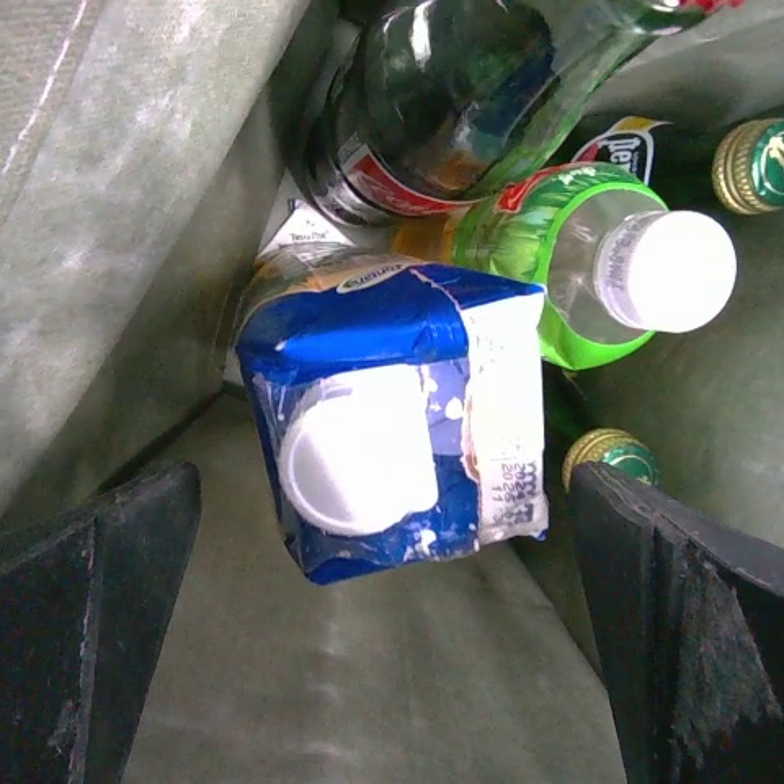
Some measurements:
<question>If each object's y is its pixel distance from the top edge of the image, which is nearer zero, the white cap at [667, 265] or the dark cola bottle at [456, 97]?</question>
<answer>the dark cola bottle</answer>
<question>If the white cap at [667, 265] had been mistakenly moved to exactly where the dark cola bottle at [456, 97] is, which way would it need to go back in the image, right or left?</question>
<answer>right</answer>
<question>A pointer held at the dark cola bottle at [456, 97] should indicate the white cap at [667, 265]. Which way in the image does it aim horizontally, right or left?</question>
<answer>right</answer>
